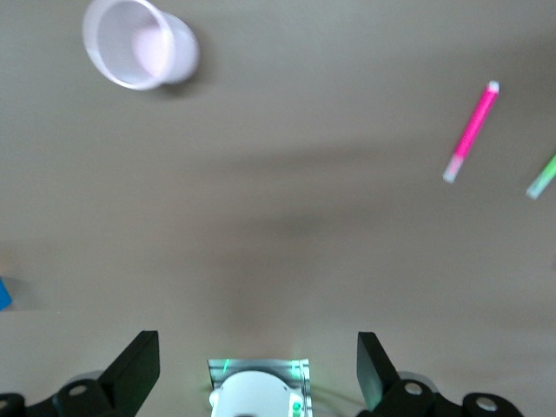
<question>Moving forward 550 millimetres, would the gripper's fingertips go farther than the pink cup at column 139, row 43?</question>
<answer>yes</answer>
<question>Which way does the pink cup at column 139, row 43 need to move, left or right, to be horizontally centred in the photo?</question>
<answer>right</answer>
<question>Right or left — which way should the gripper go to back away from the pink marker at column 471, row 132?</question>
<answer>left</answer>
